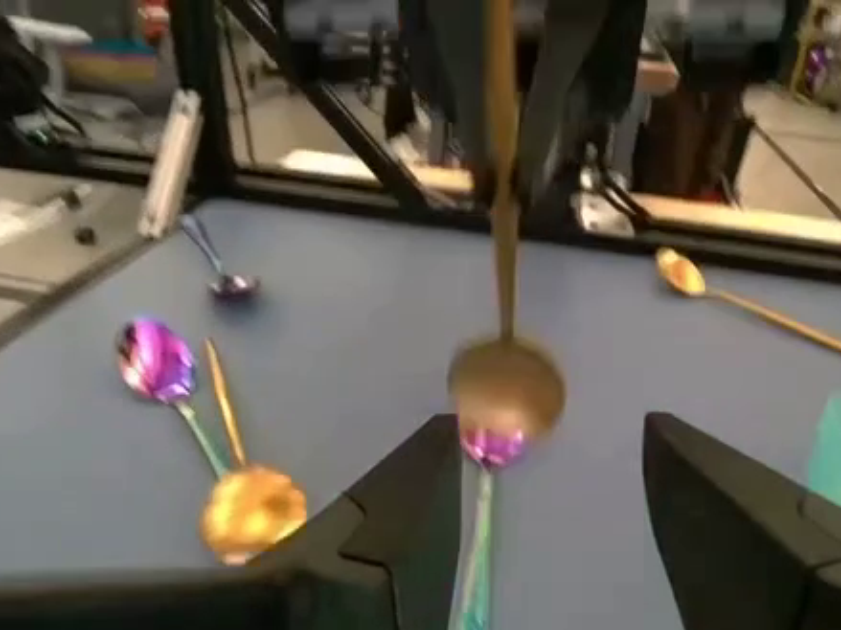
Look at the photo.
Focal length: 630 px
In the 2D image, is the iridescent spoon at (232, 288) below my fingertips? no
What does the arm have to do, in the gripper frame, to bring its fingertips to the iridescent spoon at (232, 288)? 21.4cm left, 7.6cm down, 37.9cm forward
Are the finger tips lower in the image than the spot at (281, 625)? no
